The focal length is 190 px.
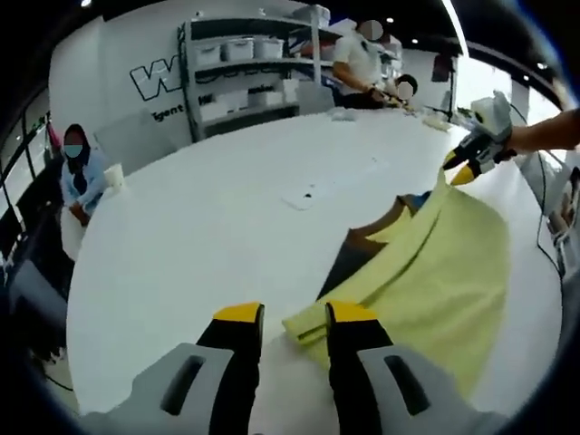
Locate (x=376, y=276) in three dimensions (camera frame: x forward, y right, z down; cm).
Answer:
(16.2, 7.7, 5.6)

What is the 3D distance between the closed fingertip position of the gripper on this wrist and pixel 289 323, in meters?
0.036

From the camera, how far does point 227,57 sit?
1.286 metres

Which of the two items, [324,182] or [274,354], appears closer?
[274,354]

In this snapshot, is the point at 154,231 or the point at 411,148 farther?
the point at 411,148

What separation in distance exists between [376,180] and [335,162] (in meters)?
0.106

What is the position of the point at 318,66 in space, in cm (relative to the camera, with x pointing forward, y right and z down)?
(179.4, 30.2, -182.2)

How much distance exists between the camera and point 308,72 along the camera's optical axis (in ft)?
7.618

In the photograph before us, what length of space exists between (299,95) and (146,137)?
1582 millimetres

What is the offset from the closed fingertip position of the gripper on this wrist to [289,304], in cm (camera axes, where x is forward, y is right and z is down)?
(3.9, -0.1, 3.0)

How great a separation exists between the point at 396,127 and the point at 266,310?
89.2cm

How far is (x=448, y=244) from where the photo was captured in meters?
0.185

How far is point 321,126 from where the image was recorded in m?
0.683

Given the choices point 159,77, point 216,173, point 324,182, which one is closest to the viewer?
point 324,182

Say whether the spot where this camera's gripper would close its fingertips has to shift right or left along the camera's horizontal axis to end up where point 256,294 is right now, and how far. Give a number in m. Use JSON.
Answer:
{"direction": "left", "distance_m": 0.034}

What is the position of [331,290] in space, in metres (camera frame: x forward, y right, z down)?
(0.165, 0.034, 0.067)

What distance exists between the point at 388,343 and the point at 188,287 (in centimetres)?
19.5

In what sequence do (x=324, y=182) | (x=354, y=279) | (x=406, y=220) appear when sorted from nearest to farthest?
(x=354, y=279) → (x=406, y=220) → (x=324, y=182)

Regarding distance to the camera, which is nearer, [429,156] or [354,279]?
[354,279]

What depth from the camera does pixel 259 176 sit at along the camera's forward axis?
1.205ft

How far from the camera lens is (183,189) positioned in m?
0.355

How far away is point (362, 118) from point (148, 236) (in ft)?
3.310

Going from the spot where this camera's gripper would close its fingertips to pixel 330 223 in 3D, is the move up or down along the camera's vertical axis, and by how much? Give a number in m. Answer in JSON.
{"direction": "up", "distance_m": 0.042}

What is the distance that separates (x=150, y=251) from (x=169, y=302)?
10.3 centimetres

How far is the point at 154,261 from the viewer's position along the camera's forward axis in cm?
20.7

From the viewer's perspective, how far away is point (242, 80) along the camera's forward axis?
196.3 cm

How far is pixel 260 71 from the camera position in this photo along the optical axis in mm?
2040
